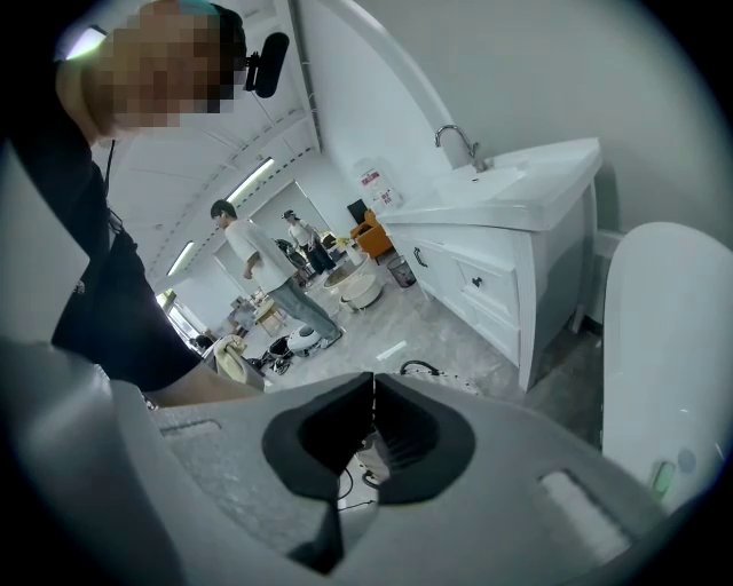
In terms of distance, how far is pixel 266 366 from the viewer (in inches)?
85.83

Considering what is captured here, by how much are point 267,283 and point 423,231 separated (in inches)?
54.53

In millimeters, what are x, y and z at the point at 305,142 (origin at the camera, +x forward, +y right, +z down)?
(3206, -1518, -3394)

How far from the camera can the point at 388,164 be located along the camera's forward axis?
152.6 centimetres

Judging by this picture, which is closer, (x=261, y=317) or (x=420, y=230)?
(x=420, y=230)

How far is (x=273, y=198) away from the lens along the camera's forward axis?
4.014 metres

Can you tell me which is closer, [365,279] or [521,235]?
[521,235]

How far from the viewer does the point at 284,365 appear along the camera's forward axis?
1898 mm

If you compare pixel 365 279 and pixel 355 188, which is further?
pixel 355 188

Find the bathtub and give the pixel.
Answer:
(670, 367)

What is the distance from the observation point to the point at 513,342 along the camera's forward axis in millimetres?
475

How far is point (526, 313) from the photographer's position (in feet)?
1.173

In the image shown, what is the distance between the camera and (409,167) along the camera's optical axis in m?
1.267

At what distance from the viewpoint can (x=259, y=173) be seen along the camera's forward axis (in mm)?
2603

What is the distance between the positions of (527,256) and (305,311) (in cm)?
164.6

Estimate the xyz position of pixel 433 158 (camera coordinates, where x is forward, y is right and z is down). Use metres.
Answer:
(0.946, 0.415, -0.848)

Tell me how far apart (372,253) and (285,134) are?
291.2 centimetres

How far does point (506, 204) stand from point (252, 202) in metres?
5.455
